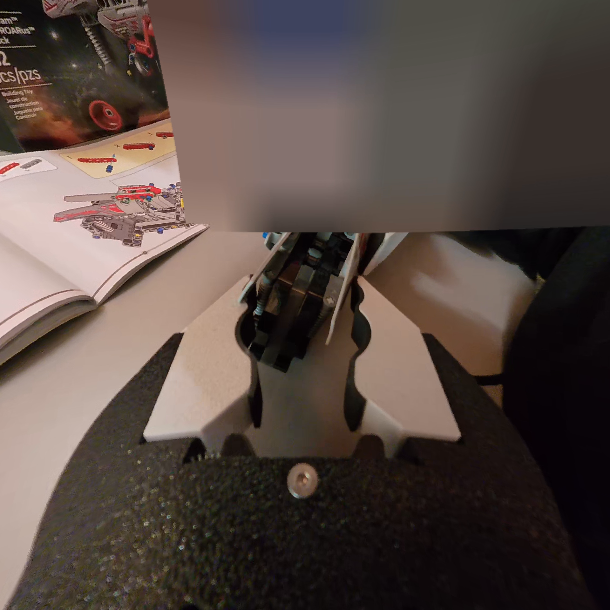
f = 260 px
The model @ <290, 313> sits 12.7 cm from the camera.
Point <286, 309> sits 12.7 cm from the camera.
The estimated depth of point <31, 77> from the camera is 17.1 cm.
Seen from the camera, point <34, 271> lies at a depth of 13.8 cm.
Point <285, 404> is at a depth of 15.7 cm.
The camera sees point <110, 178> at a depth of 20.4 cm.
